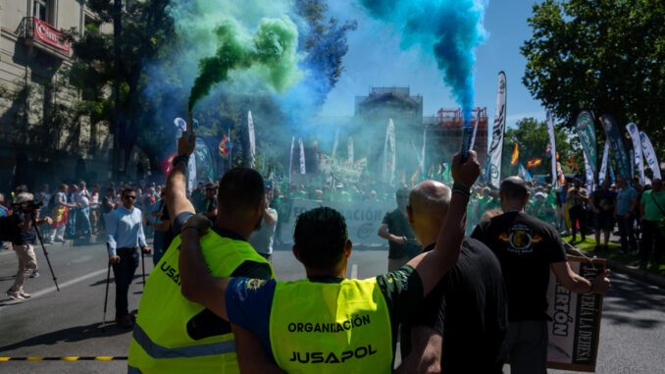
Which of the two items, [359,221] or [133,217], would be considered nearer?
[133,217]

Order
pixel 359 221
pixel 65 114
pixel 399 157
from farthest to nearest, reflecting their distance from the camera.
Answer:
1. pixel 399 157
2. pixel 65 114
3. pixel 359 221

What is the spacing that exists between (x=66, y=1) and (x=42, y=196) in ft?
53.8

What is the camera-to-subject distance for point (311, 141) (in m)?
34.8

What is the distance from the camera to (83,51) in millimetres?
23859

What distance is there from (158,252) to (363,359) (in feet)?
22.6

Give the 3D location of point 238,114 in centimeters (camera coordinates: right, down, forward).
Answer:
(-500, -387, 2370)

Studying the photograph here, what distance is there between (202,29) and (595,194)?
462 inches

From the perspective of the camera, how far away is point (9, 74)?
21781 mm

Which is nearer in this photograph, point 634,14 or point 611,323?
point 611,323

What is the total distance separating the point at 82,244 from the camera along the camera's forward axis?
14.3 meters

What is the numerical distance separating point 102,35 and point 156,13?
17.5 ft

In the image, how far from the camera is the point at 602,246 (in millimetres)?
12570

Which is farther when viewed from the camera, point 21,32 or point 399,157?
point 399,157

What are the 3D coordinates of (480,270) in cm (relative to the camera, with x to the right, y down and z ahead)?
(66, 37, 199)

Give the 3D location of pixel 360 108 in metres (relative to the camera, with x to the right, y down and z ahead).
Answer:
(2.32, -6.50, 36.81)

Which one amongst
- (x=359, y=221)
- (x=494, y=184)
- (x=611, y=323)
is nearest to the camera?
(x=611, y=323)

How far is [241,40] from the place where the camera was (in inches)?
234

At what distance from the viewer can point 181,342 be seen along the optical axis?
1.64 m

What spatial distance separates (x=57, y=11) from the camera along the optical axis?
24875 mm

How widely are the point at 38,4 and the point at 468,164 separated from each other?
96.1 feet

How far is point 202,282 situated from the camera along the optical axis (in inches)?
62.7

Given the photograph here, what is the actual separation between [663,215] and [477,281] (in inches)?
383
